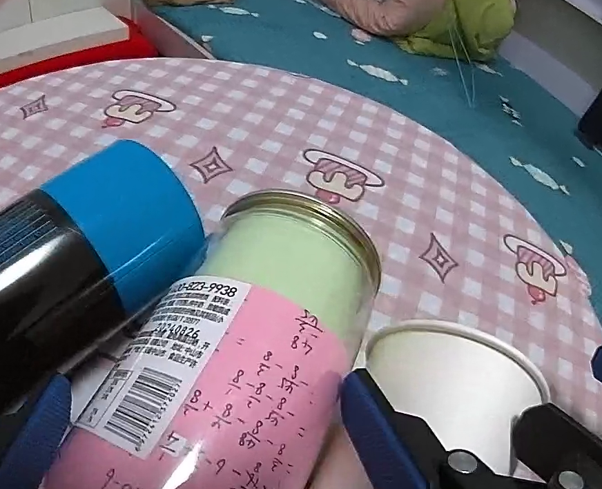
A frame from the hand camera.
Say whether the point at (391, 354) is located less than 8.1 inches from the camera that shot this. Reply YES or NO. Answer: YES.
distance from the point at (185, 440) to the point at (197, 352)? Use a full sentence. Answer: The segment joining the point at (185, 440) and the point at (197, 352) has a length of 0.9 inches.
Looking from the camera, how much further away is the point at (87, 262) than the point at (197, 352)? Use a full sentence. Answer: Along the optical axis, the point at (87, 262) is offset behind the point at (197, 352) by 0.8 inches.
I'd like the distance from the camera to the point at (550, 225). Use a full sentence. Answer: The distance from the camera to the point at (550, 225) is 30.9 inches.
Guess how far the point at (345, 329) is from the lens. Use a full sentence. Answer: Relative to the camera, the point at (345, 329) sits at a depth of 4.8 inches.
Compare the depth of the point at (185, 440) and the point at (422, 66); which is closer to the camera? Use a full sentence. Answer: Measured from the camera, the closer of the point at (185, 440) and the point at (422, 66) is the point at (185, 440).
